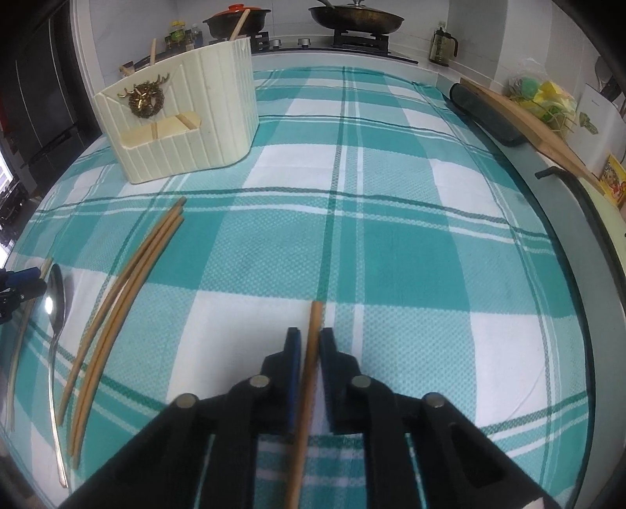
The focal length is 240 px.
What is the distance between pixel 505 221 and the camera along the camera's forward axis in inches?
6.85

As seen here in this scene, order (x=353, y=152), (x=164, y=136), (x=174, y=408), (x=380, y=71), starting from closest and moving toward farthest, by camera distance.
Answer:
1. (x=174, y=408)
2. (x=164, y=136)
3. (x=353, y=152)
4. (x=380, y=71)

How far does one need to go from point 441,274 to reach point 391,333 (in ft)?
0.19

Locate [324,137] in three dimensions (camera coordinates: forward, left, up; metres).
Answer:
(0.238, -0.017, 0.148)

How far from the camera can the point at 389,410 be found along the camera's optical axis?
63mm

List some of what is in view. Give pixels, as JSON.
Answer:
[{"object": "wooden board", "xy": [528, 117]}]

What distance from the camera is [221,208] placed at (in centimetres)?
18.0

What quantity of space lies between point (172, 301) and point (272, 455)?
110mm

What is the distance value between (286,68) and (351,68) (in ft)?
0.53

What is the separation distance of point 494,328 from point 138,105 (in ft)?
1.08

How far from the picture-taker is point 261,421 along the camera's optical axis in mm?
65

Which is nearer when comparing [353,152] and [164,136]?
[164,136]

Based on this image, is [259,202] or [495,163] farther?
[495,163]

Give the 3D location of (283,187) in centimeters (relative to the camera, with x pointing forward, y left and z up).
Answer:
(19.1, 2.1, 6.9)

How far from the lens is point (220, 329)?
0.421ft

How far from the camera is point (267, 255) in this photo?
6.08 inches

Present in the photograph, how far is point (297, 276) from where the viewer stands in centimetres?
14.6

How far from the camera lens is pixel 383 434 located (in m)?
0.05
